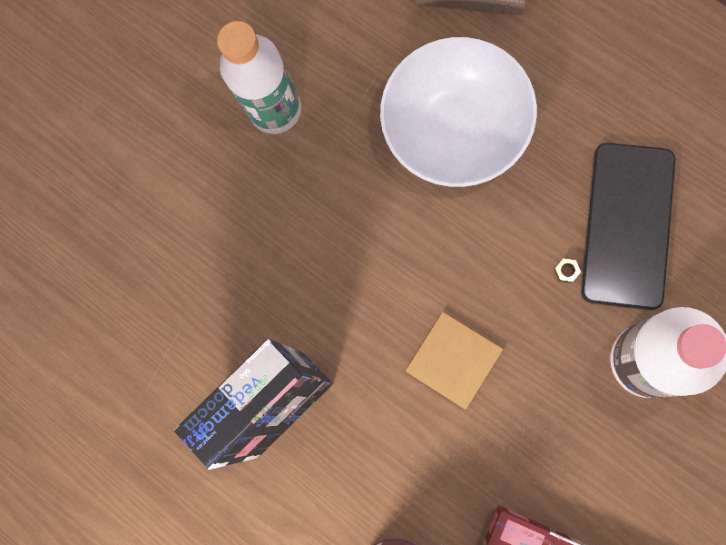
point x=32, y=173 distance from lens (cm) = 86.5
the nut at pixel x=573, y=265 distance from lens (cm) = 79.6
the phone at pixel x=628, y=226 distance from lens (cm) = 79.7
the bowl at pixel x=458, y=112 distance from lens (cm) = 83.2
